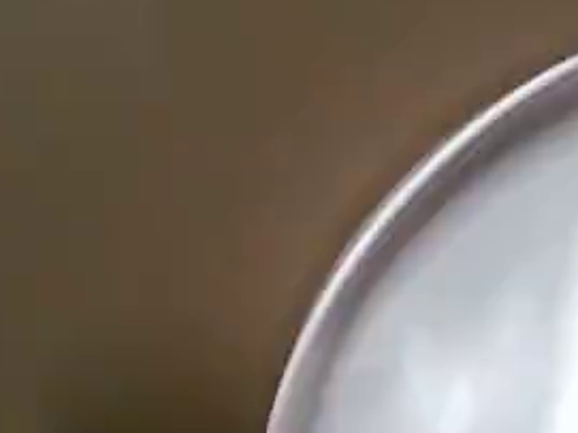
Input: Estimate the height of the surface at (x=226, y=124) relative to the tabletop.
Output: Approx. 0 mm.
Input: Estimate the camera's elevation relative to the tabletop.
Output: Approx. 141 mm.
